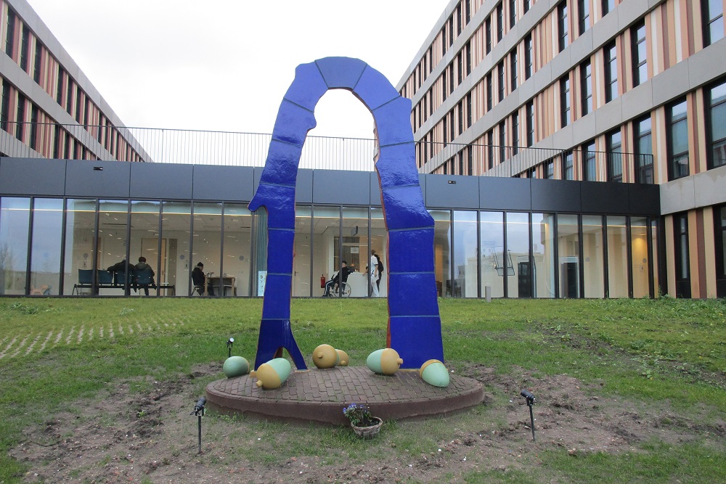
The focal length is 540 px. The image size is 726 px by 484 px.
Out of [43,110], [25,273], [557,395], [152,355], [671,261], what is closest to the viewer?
[557,395]

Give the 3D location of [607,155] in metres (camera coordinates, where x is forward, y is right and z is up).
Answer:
(23.42, 10.58, 3.74)

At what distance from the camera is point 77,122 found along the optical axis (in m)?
35.8

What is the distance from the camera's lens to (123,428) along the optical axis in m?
5.59

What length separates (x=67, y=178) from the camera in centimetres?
1814

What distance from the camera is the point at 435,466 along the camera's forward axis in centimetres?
463

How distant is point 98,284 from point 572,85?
22046 millimetres

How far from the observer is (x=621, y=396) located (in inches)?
261

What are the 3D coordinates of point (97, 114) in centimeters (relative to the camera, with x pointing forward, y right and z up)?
(4072, -1997, 962)

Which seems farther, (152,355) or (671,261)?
(671,261)

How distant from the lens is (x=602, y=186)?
21266 millimetres

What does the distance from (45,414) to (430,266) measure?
471 cm

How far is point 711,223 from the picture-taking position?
63.2 feet

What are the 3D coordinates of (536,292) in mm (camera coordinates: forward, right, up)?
(20922, 6725, -1966)

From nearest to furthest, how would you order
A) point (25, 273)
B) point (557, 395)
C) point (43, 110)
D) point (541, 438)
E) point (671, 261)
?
point (541, 438) < point (557, 395) < point (25, 273) < point (671, 261) < point (43, 110)

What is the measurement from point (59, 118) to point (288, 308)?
31185 millimetres

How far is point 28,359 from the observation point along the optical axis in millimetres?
7871

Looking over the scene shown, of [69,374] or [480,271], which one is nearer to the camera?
[69,374]

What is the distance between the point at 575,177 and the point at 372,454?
905 inches

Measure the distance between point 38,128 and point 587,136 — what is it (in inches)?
1097

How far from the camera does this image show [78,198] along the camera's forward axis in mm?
18250

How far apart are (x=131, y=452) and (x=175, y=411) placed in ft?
3.84

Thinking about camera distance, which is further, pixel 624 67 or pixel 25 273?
pixel 624 67
